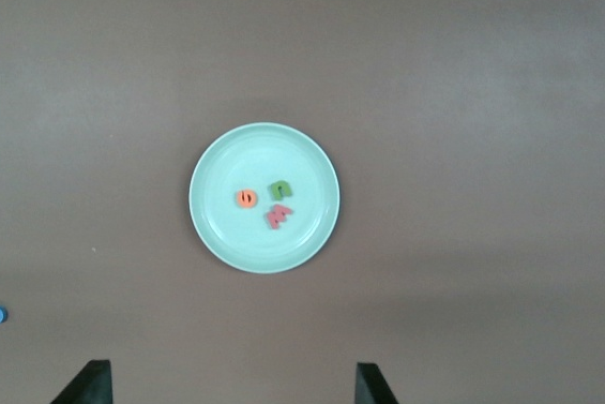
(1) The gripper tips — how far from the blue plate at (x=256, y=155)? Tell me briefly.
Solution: Distance from the fingertips to the blue plate: 42.3 cm.
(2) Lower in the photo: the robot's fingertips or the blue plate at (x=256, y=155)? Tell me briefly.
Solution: In the photo, the robot's fingertips appear lower than the blue plate at (x=256, y=155).
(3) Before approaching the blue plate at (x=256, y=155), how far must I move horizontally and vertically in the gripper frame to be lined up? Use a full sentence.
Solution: Go 0.3 cm right and 10.1 cm up.
